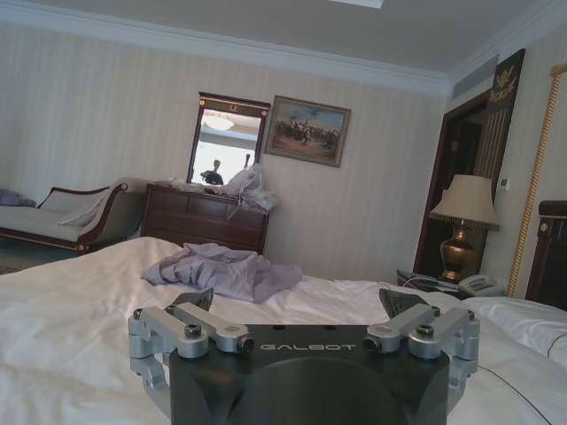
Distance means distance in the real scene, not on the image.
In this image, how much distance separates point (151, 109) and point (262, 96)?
1168mm

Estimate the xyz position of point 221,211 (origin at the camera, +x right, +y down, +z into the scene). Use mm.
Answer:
(-527, -33, 3160)

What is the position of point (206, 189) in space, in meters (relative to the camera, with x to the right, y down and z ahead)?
(-0.678, -0.242, 3.265)

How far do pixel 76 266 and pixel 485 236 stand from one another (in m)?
2.465

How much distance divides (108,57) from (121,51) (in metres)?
0.152

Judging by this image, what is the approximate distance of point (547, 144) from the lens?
198.1cm

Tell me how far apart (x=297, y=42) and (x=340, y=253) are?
2.164m

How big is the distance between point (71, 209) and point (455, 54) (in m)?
3.987

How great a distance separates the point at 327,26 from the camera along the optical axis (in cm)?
299.9

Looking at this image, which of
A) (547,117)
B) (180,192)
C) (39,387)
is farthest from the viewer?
(180,192)

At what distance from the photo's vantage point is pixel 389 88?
11.646 ft

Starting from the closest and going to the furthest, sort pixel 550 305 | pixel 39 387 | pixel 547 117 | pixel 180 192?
1. pixel 39 387
2. pixel 550 305
3. pixel 547 117
4. pixel 180 192

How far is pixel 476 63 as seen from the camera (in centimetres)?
301.0

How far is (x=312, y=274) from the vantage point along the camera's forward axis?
3657 millimetres

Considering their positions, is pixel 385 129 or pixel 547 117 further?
pixel 385 129

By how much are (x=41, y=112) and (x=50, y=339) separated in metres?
3.911

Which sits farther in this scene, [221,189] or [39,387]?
[221,189]

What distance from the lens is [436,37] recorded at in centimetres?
286.4

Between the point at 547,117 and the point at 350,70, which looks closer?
the point at 547,117

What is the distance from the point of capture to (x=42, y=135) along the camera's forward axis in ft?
12.031

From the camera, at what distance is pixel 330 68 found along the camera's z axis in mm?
3561

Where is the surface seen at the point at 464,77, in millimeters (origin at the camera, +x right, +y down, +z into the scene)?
(1718, -1274, 3191)

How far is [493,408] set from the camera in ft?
1.917
